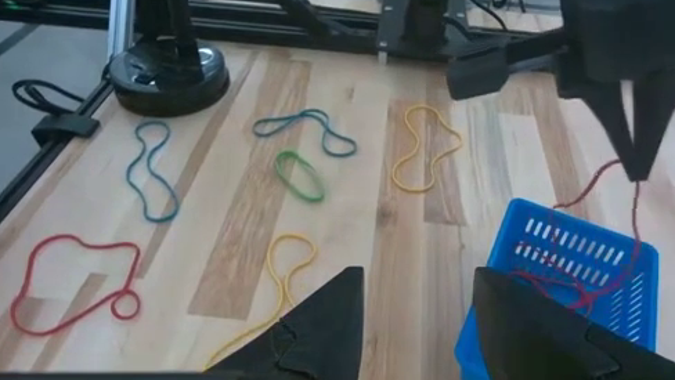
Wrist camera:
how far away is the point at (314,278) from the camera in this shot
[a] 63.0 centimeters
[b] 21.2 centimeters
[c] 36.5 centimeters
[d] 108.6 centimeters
[c] 36.5 centimeters
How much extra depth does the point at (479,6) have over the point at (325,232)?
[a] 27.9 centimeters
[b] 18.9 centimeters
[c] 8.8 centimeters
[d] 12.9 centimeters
[a] 27.9 centimeters
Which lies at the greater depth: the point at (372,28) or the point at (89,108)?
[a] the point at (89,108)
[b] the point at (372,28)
[b] the point at (372,28)
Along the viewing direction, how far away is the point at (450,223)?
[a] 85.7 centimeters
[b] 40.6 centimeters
[b] 40.6 centimeters
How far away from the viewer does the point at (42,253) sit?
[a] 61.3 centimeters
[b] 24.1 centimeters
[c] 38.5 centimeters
[c] 38.5 centimeters
